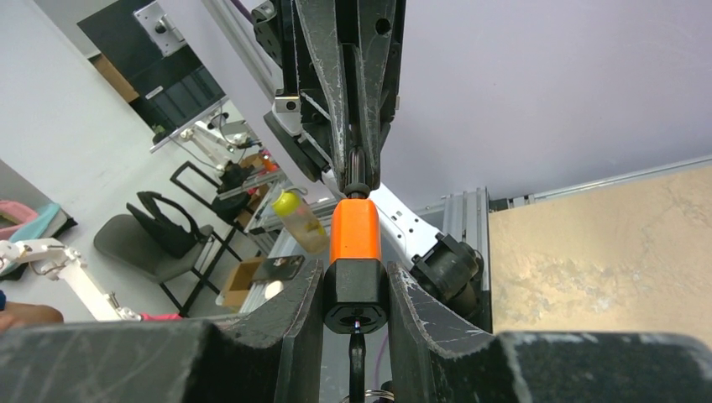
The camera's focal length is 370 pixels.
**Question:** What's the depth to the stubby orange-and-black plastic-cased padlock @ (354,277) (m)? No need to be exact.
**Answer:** 0.12 m

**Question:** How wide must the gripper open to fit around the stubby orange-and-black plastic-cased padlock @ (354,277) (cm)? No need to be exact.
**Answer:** 2 cm

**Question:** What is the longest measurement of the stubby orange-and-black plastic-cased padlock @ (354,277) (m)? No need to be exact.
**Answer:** 0.05 m

